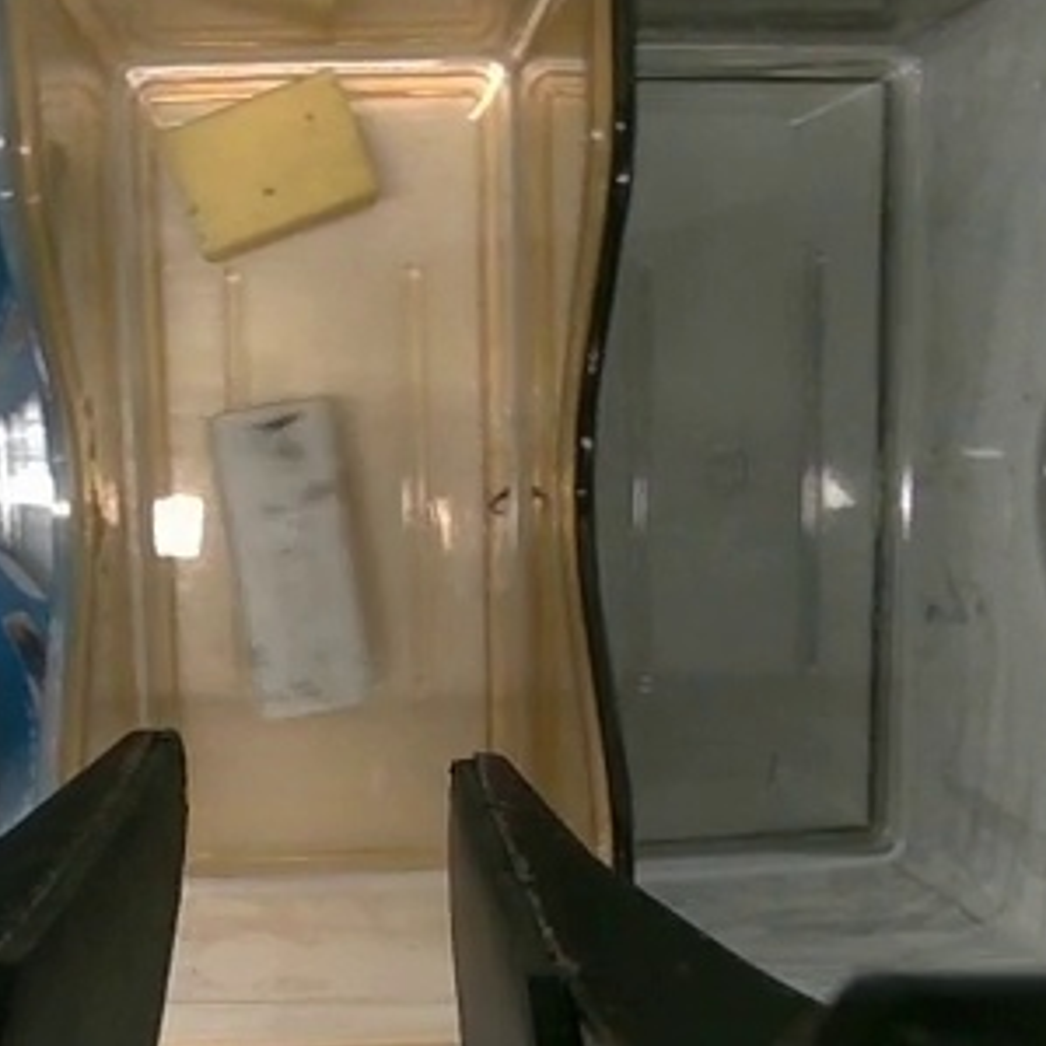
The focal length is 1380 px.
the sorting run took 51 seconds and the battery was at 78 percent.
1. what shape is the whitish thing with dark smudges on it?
a long rectangular block
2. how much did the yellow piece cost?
can't tell from the photo
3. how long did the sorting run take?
the sorting run took 51 seconds.
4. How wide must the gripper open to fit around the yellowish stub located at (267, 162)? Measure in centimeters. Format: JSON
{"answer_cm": 2.3}
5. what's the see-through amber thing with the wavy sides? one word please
bin
